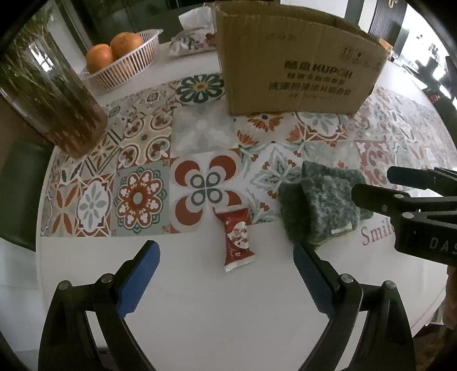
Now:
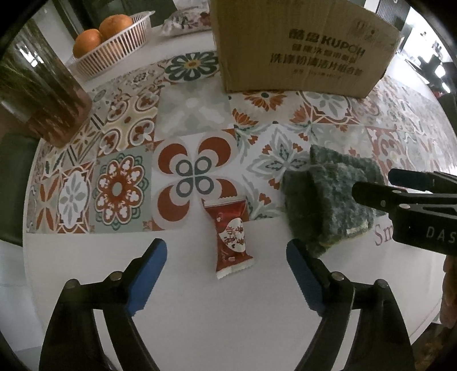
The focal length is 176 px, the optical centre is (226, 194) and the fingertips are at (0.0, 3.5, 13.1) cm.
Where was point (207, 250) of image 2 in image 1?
[217, 249]
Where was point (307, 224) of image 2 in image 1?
[300, 227]
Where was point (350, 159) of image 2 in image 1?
[337, 172]
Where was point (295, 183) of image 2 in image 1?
[289, 193]
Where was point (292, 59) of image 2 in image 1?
[288, 86]
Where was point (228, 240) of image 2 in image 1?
[235, 239]
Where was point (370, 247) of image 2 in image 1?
[357, 247]
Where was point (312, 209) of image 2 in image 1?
[303, 215]
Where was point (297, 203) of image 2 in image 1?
[291, 210]
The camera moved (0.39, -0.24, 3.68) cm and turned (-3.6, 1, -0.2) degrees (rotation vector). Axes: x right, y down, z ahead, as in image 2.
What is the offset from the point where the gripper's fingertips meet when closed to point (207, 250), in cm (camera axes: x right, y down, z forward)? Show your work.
In image 1: (217, 249)
Lens distortion: small
Corrected for the turn = (217, 249) rotated by (3.6, -1, 0.2) degrees = (214, 237)
Shift in y = 237 − 250 = -13 px
Pixels from centre = 237 − 194 = 43 px
Depth = (focal length × move down − pixels from centre × move ahead) ÷ shift = (176 × (-0.24) − 43 × 3.68) ÷ (-13) = (-42.24 − 158.24) ÷ (-13) = -200.48 ÷ (-13) = 15.4 cm
Right of the camera ≈ -1.7 cm
Down from the camera ≈ 5.2 cm
Offset = (right, down, depth) − fingertips = (-1.7, 5.2, 15.4) − (0.0, 3.5, 13.1) = (-1.7, 1.7, 2.3) cm
Would closing now pinch that exact spot? no
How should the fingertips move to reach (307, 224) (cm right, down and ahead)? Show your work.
In image 1: (300, 227)
Lens distortion: too large to triangulate
Depth ≈ 13.9 cm
Right of the camera ≈ 7.0 cm
Down from the camera ≈ 2.6 cm
Offset = (right, down, depth) − fingertips = (7.0, 2.6, 13.9) − (0.0, 3.5, 13.1) = (7.0, -0.9, 0.8) cm
Would closing now pinch that exact spot? no
